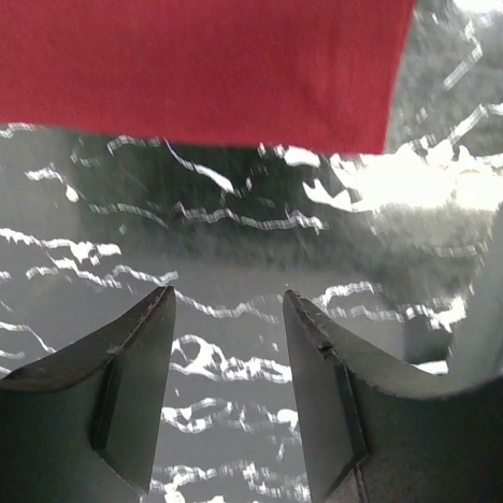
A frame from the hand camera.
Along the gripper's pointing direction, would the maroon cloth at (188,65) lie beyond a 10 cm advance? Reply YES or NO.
NO
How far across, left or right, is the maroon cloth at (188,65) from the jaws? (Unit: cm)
1.6 cm left
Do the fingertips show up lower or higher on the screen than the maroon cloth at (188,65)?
lower
